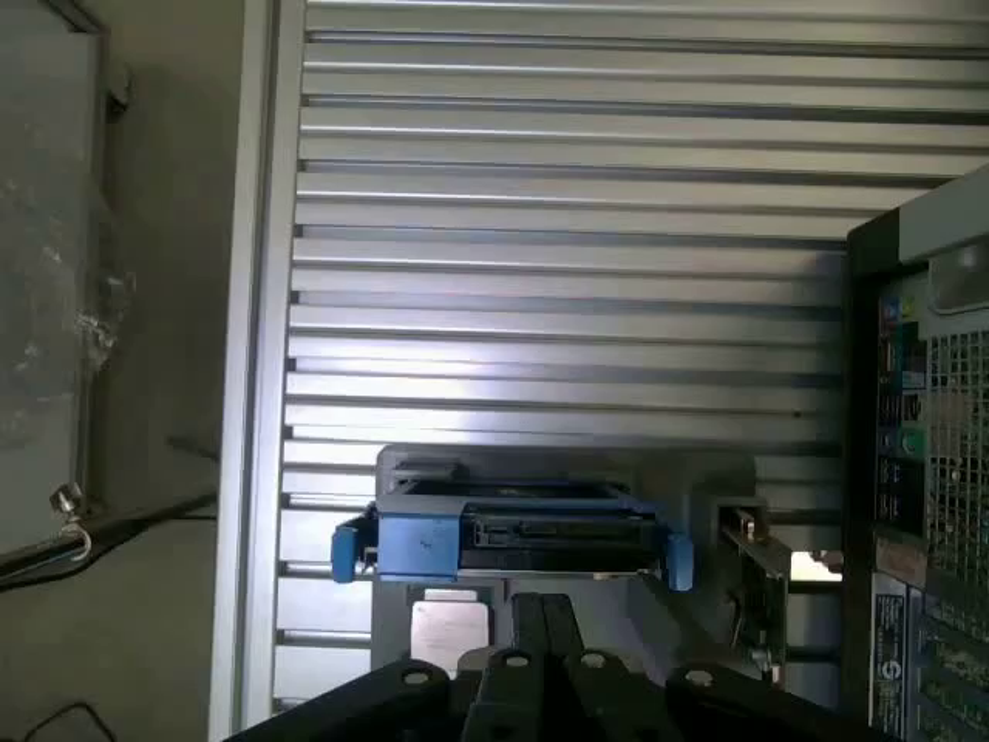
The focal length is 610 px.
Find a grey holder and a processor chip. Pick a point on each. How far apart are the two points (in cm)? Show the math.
Grey holder: at (563, 464), depth: about 34.5 cm
Processor chip: at (448, 631), depth: about 32.3 cm
Gap across the image: about 10.7 cm
Depth gap = 34.5 - 32.3 = 2.2 cm
Total distance = sqrt(gap across the image^2 + depth gap^2) = sqrt(10.7^2 + 2.2^2) = 10.9 cm
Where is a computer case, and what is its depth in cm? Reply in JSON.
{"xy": [927, 510], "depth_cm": 29.0}
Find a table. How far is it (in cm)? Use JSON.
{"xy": [586, 231], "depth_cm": 35.5}
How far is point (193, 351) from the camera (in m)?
1.227
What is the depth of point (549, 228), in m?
0.356
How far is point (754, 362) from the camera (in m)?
0.349
